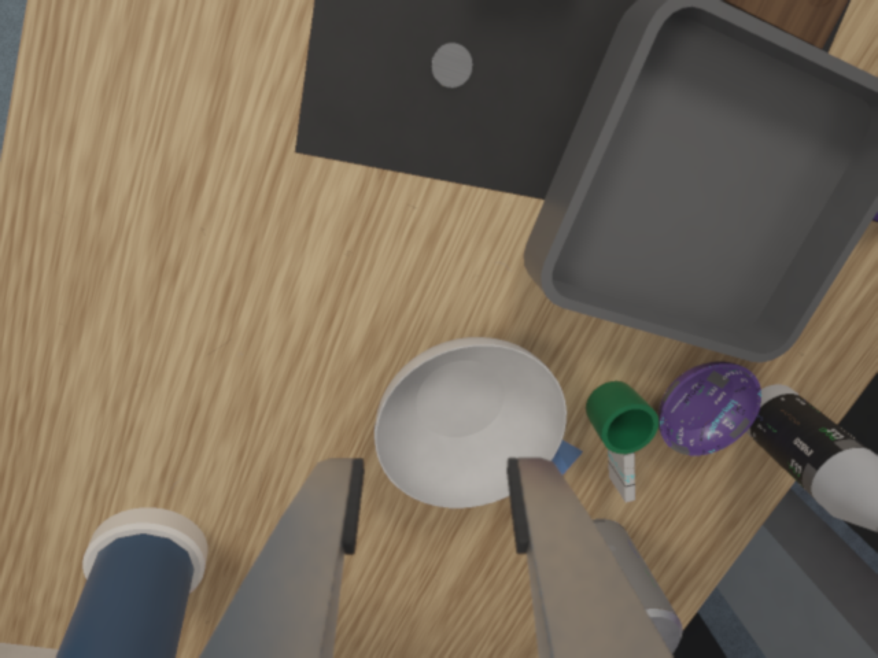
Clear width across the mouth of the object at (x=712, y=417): 0.084 m
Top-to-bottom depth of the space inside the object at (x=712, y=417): 0.018 m
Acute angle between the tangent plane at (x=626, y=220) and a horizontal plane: 0°
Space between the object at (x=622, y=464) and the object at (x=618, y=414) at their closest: 0.004 m
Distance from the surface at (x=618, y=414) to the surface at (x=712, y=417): 0.118 m
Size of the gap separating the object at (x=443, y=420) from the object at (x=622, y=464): 0.067 m
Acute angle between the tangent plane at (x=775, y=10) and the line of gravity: 90°
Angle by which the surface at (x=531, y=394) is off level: 38°
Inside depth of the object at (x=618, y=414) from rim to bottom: 0.036 m
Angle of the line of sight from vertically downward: 28°
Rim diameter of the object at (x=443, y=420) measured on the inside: 0.141 m
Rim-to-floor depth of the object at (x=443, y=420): 0.043 m
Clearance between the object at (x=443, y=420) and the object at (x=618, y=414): 0.036 m
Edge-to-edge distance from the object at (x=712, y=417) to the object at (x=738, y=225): 0.012 m
